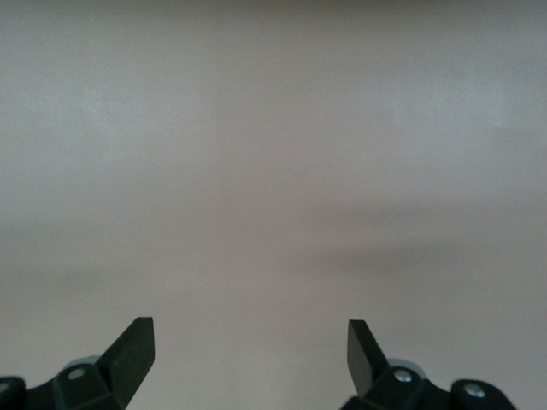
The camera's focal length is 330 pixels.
Give the depth of pixel 173,243 relative to the camera. Measure in centimetres. Answer: 56.7
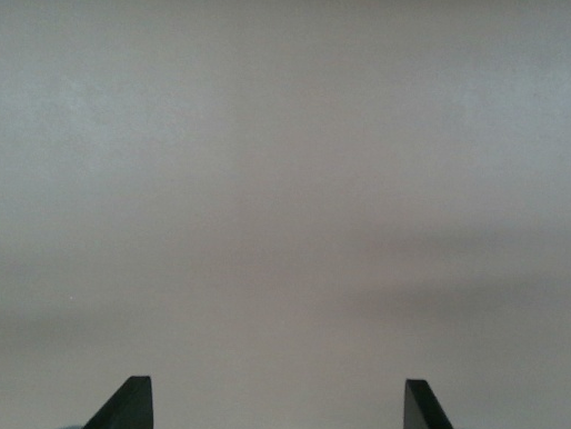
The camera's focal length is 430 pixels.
Give the depth of pixel 139,103 relative to the camera. Measure in centimetres. Answer: 54.6
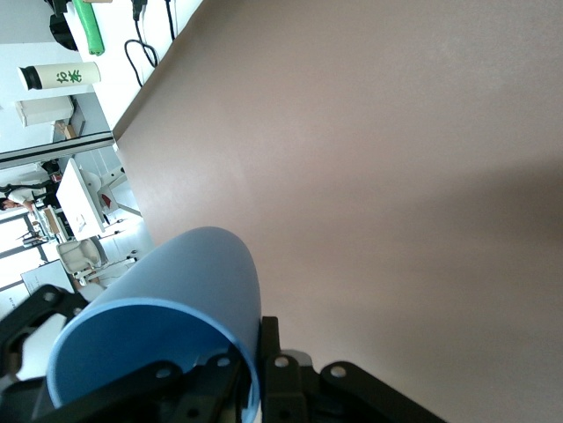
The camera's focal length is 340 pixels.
Give the depth of pixel 317,239 relative to the camera. Measure in centimetres. Answer: 56.4
